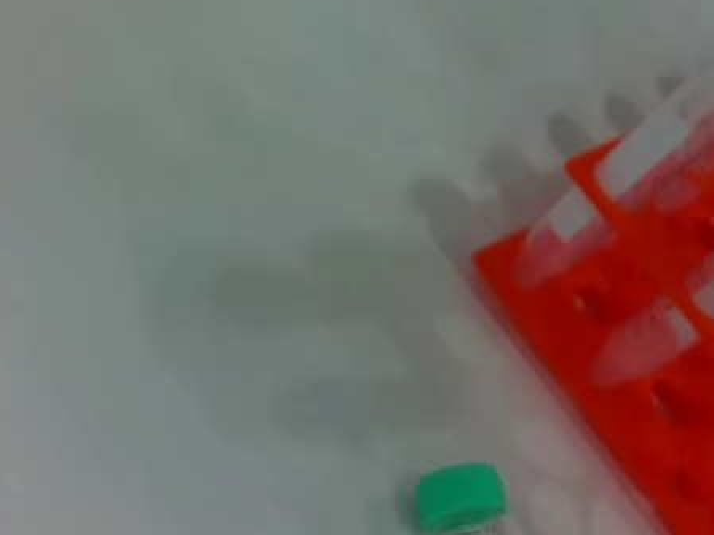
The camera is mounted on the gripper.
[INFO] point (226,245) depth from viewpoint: 24.9 centimetres
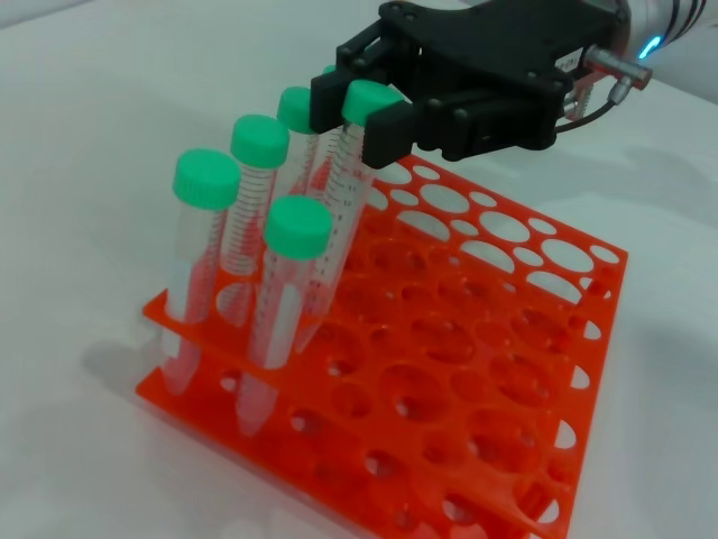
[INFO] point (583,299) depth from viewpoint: 34.1 centimetres
